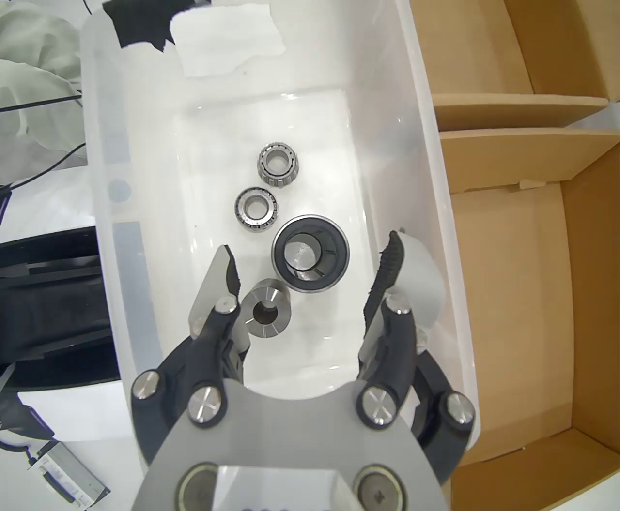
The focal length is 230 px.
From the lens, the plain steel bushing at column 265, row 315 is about 17 centimeters away.
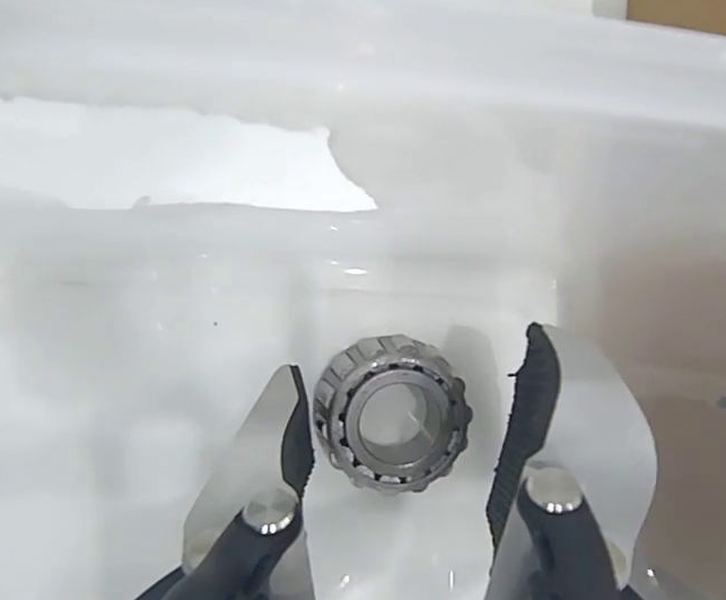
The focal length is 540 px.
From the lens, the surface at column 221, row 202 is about 14 centimeters away.
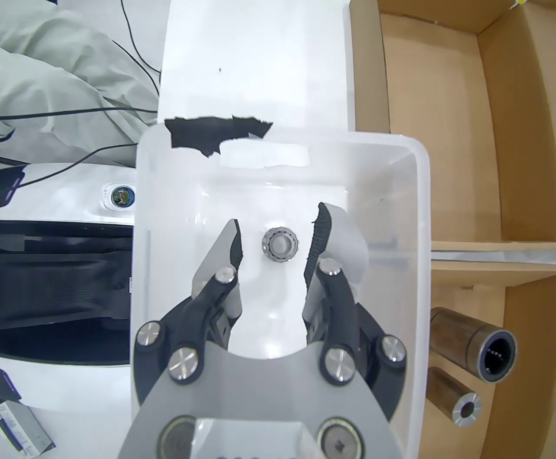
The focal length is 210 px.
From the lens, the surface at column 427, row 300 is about 14 centimeters away.
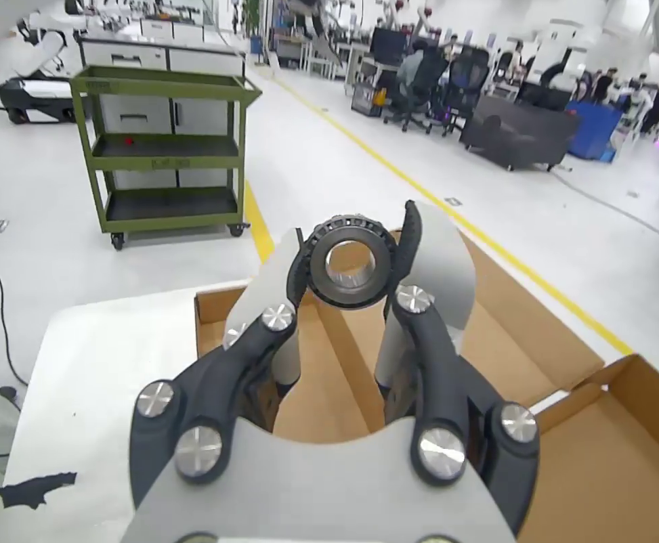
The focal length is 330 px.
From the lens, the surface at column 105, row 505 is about 36 centimeters away.
